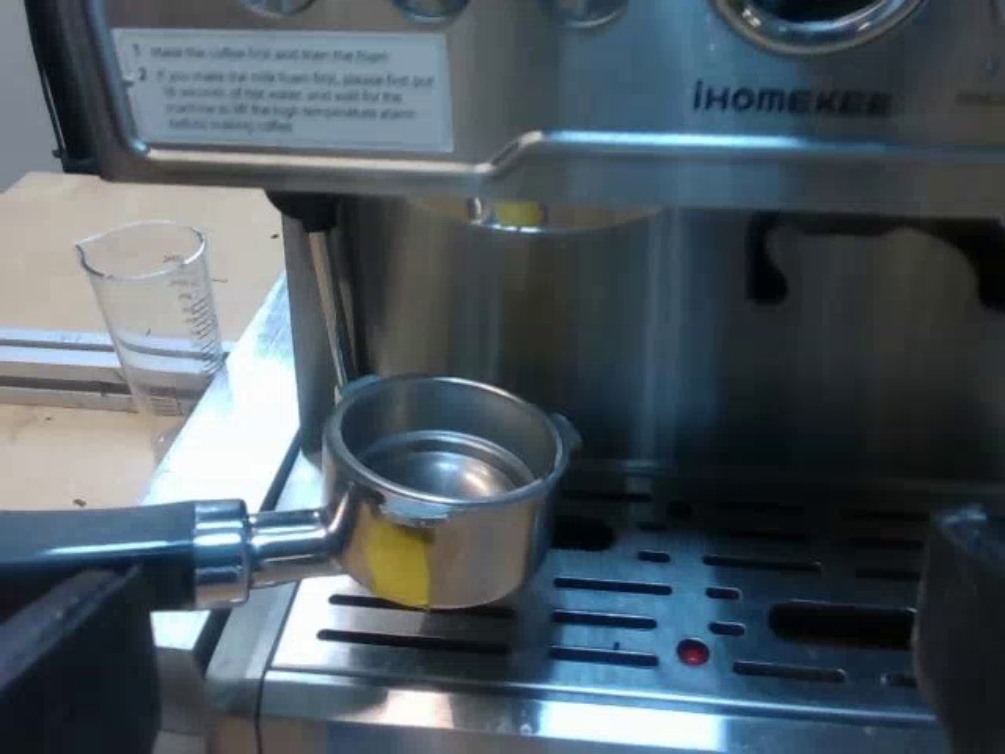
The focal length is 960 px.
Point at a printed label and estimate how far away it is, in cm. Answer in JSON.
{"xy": [283, 91], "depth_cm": 20.3}
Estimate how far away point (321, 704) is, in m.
0.31
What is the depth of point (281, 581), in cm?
25.4
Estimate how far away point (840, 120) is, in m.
0.20
